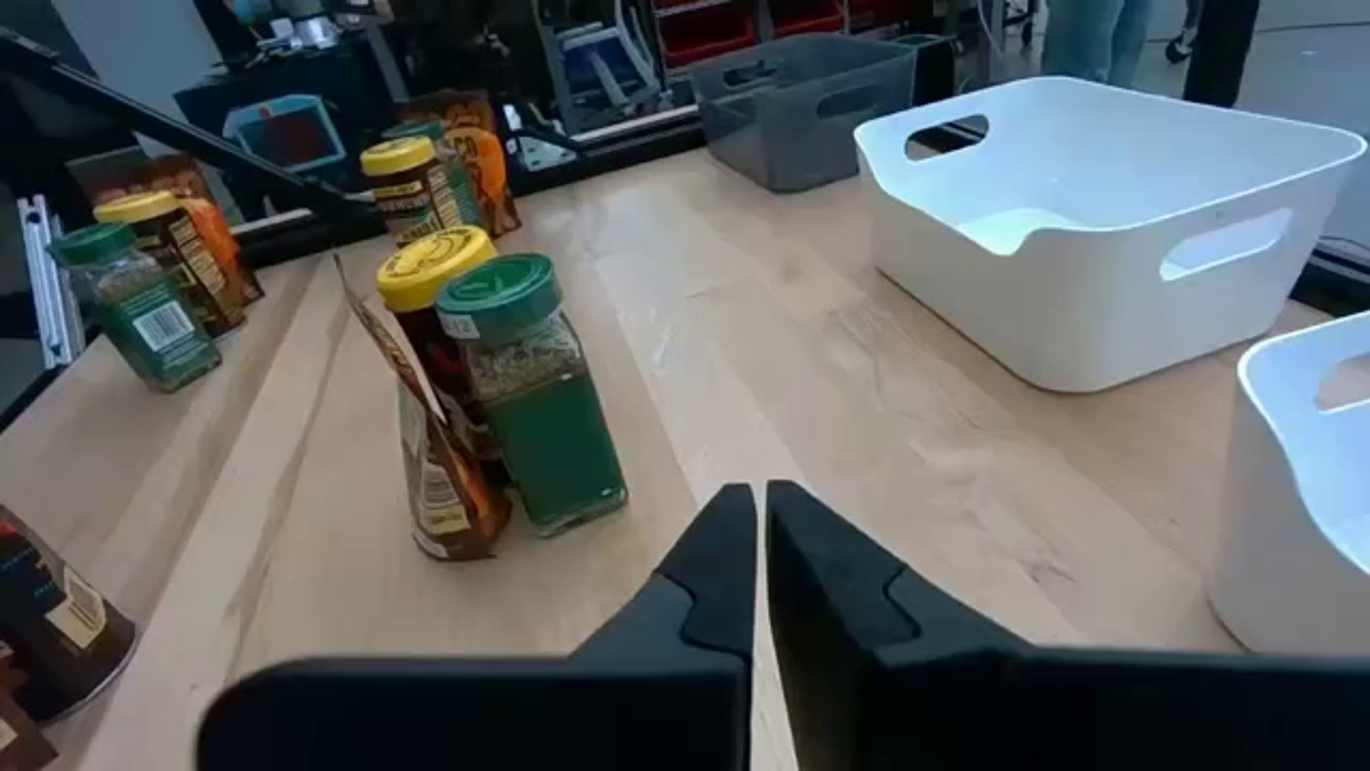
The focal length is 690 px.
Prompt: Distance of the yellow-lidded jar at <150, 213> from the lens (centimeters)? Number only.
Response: 47.6

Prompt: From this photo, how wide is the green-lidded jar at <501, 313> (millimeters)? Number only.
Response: 40

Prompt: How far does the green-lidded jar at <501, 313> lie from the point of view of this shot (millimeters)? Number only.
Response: 235

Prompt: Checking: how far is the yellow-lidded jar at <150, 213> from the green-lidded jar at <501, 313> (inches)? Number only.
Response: 16.0

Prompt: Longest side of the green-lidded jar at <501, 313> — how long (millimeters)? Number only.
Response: 110

